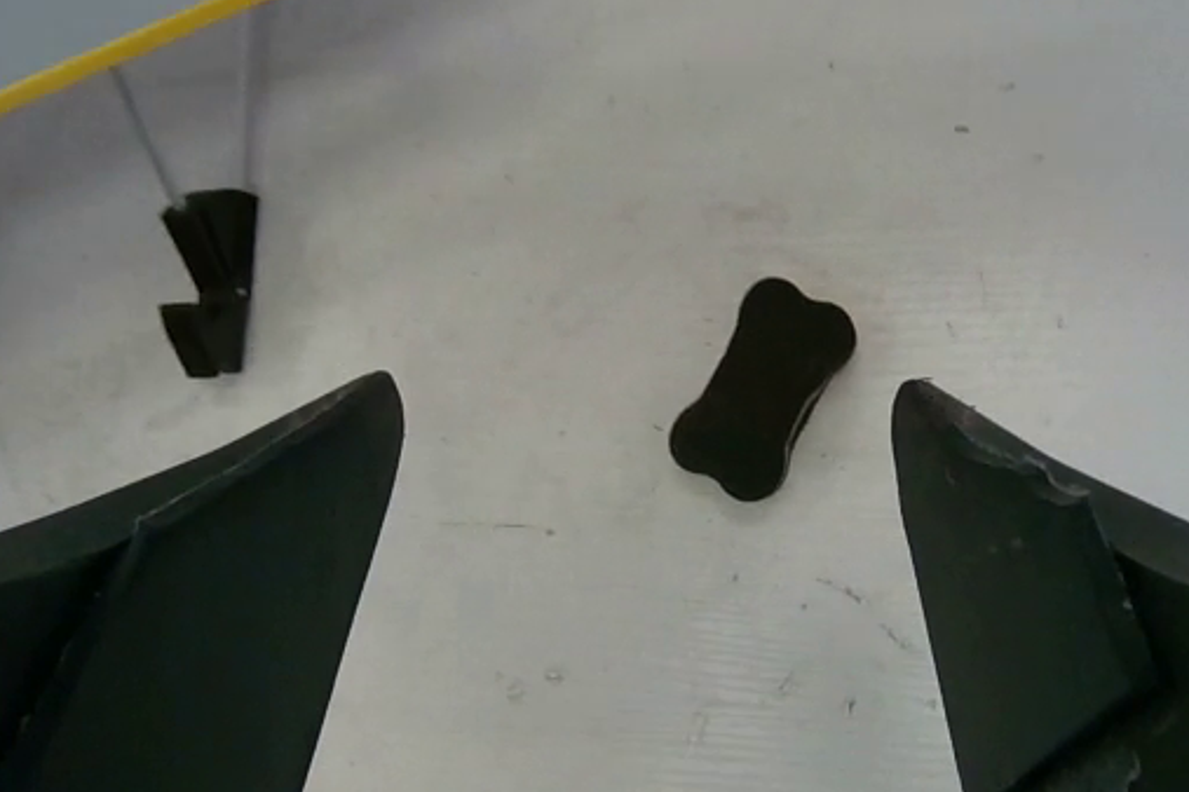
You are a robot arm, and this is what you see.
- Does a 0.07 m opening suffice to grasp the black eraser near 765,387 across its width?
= yes
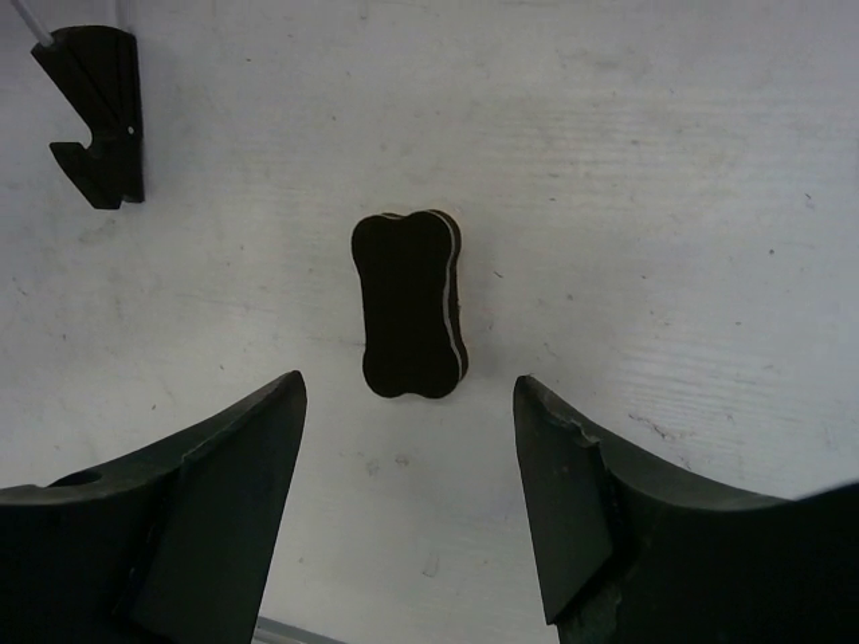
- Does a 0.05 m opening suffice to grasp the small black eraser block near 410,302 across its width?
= yes
